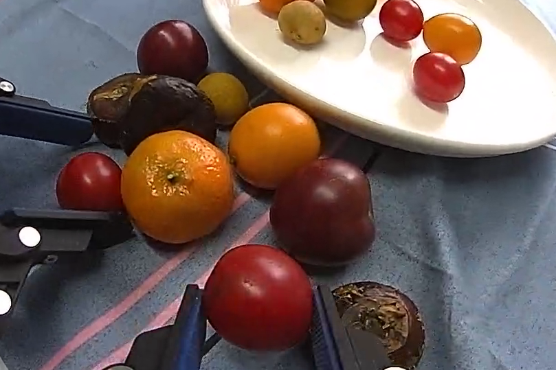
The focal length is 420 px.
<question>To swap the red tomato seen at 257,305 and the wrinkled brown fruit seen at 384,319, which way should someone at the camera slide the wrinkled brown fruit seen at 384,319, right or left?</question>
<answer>Left</answer>
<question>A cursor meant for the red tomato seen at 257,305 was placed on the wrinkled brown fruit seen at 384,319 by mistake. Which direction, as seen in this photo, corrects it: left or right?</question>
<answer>Left</answer>
